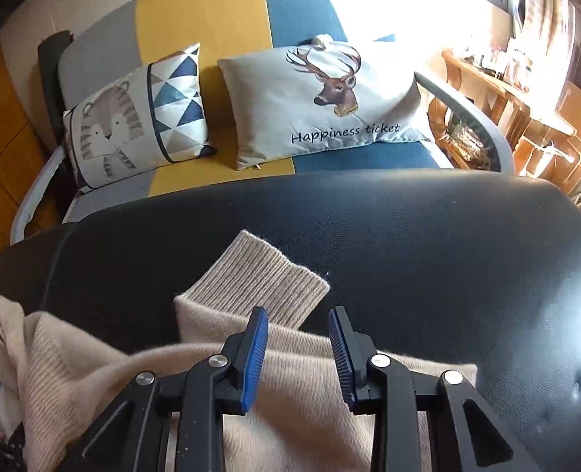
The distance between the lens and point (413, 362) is 139 mm.
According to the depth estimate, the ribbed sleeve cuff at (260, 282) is 178 mm from the camera.
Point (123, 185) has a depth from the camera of 592 mm.
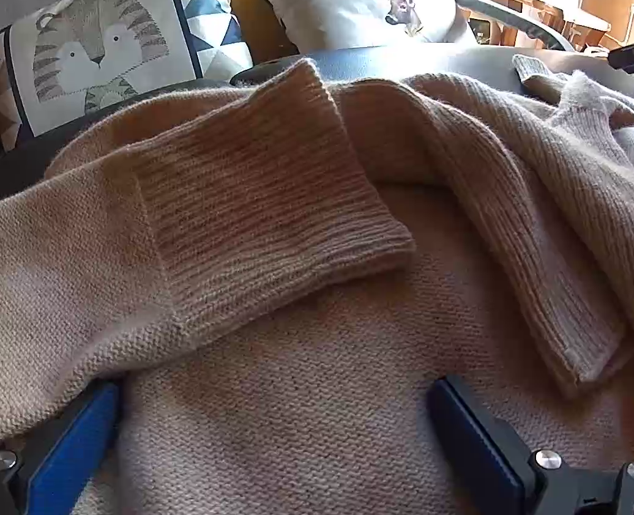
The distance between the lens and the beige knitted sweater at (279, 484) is 81 mm.
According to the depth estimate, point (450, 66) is 326 mm from the camera.
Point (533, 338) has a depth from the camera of 110 mm.
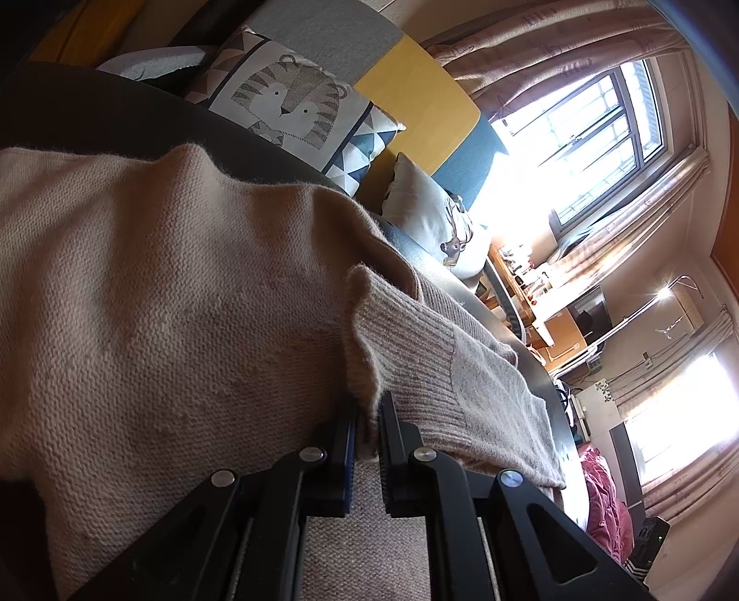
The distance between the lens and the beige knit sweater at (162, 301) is 78 mm.
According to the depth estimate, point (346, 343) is 125 mm from the camera.
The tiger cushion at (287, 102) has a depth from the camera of 461 mm.
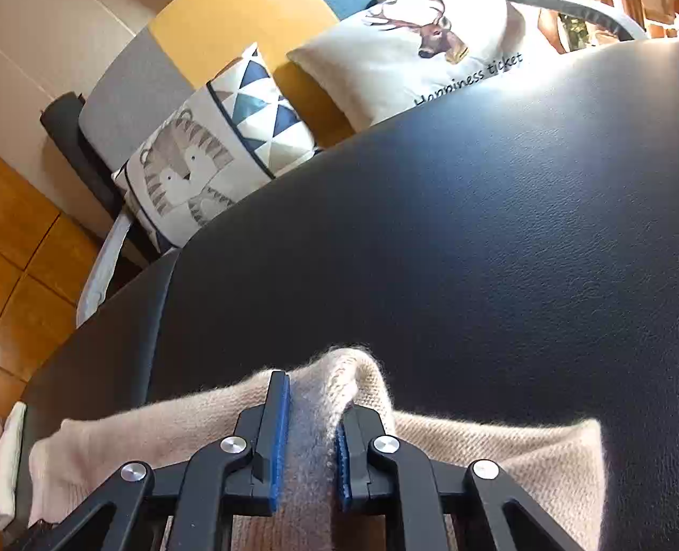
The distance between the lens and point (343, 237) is 213 mm.
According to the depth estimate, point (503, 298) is 136 mm from the camera.
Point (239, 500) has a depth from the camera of 62 mm.
